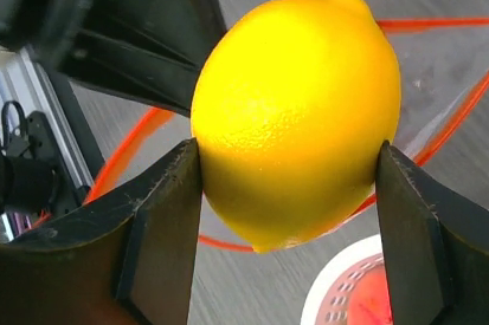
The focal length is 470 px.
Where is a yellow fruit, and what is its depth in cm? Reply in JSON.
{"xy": [295, 105], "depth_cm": 12.2}
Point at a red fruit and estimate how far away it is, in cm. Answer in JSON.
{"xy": [368, 312], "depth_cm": 31.7}
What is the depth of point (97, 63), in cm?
18.2
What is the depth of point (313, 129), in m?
0.122
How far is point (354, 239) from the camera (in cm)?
40.2
